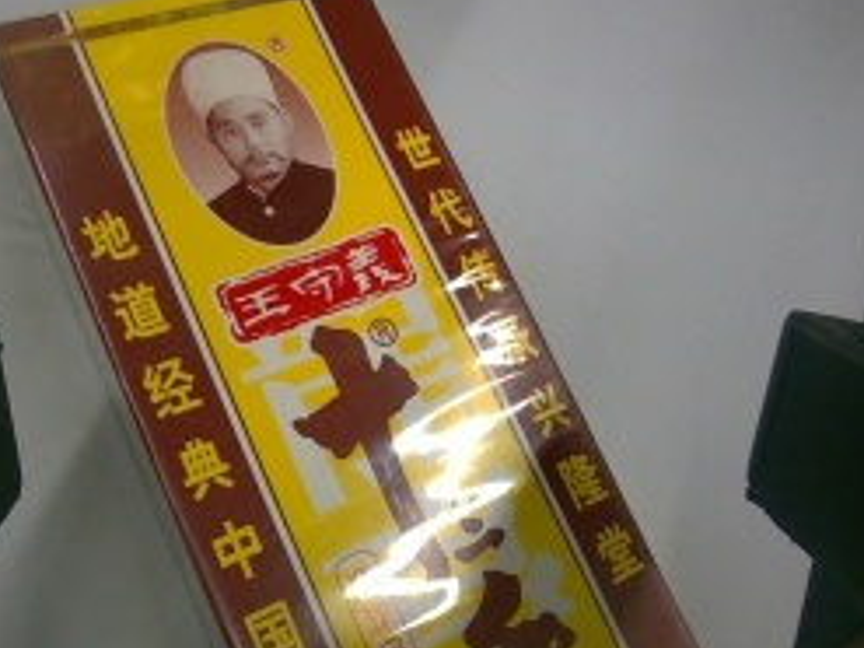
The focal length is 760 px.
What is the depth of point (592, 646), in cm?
10.0
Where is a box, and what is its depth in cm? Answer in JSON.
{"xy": [445, 614], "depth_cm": 9.6}
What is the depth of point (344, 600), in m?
0.094
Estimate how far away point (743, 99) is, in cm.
17.2
